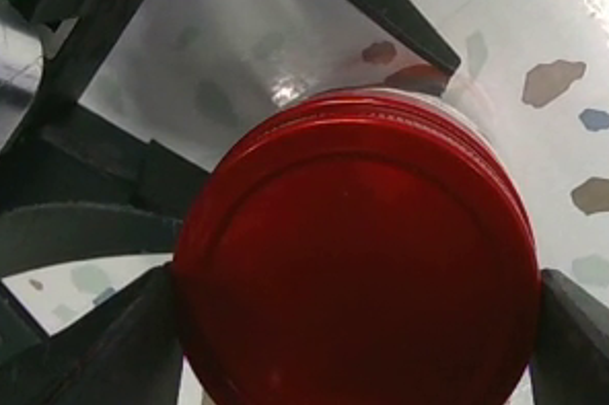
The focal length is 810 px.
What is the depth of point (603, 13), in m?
0.242
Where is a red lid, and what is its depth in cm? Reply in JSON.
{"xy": [359, 272], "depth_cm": 12.9}
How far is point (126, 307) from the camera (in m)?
0.121
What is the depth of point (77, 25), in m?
0.179
